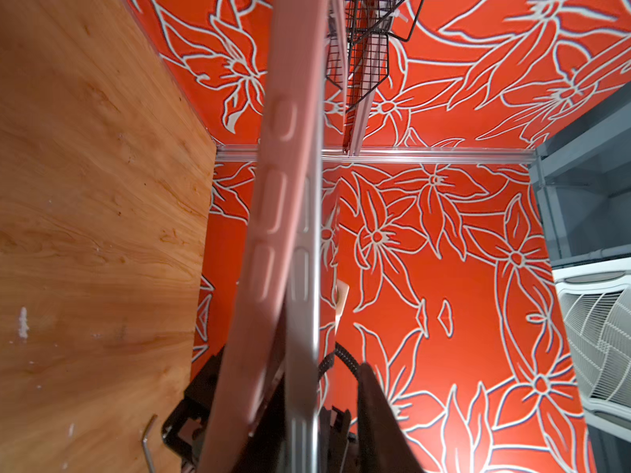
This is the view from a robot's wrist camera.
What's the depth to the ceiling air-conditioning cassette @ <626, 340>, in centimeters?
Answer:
About 146.4 cm
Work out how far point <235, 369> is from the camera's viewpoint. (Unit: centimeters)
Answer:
About 6.2 cm
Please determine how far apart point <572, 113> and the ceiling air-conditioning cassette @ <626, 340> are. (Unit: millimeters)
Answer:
About 1650 mm
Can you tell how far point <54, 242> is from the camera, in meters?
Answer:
About 0.295 m
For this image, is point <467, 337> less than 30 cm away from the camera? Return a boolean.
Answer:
False
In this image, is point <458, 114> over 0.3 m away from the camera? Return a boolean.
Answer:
True
